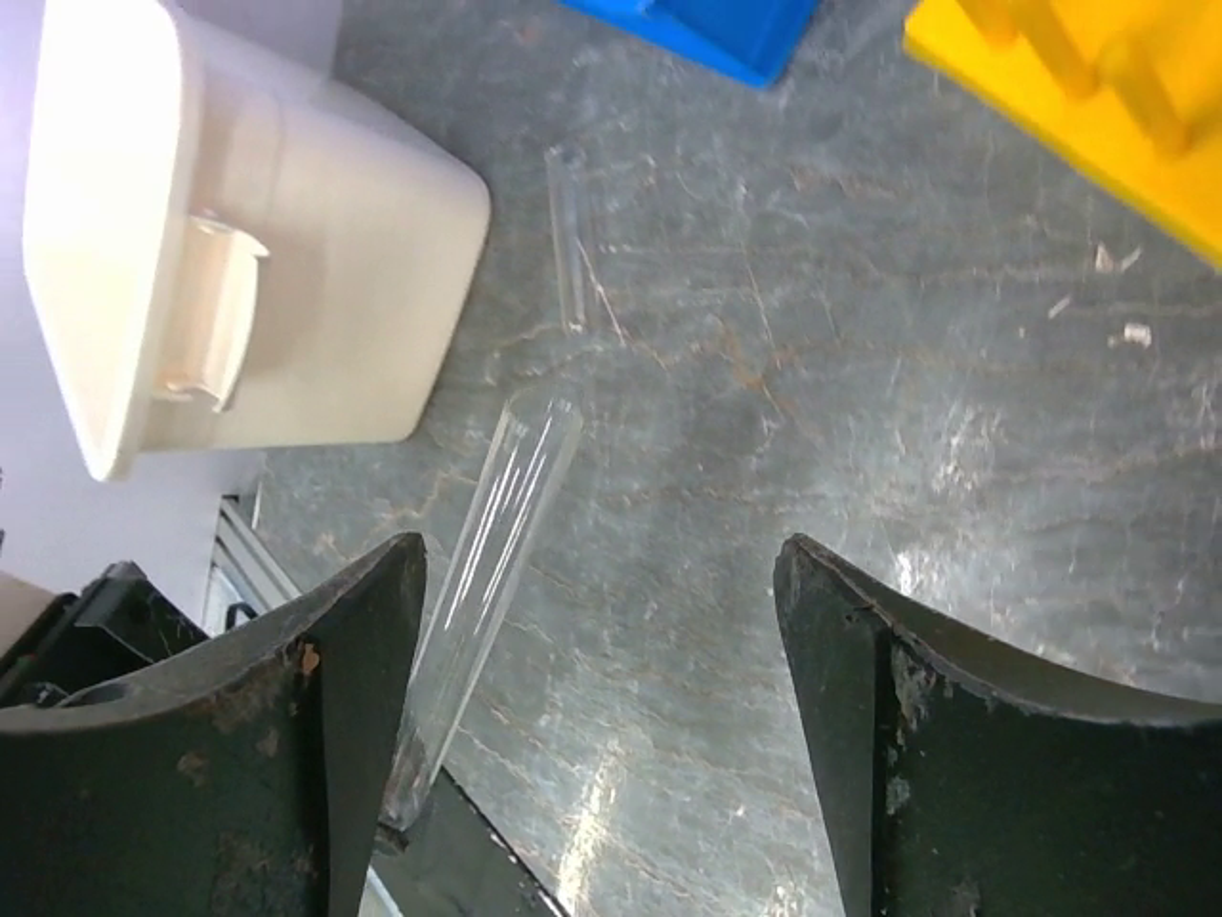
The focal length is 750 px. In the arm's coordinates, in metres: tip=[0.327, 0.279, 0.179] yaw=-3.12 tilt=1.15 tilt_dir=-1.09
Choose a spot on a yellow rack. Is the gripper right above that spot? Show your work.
Yellow rack: at (1108, 115)
Going straight down, the gripper lands at: (922, 533)
Error right in the picture ~ 0.067 m
Error up in the picture ~ 0.122 m
Picture right, in the arm's axes = (cos(yaw), sin(yaw)) = (cos(-3.12), sin(-3.12)) = (-1.000, -0.022)
Picture up, in the arm's axes = (-sin(yaw), cos(yaw)) = (0.022, -1.000)
Move = error right * picture right + error up * picture up = 0.067 * (-1.000, -0.022) + 0.122 * (0.022, -1.000) = (-0.064, -0.123) m
Goal = tip + move = (0.327, 0.279) + (-0.064, -0.123) = (0.263, 0.156) m
Length of the move = sqrt((-0.064)**2 + (-0.123)**2) = 0.139 m
Lined up (within 0.02 m)? 0.139 >= 0.02, so no
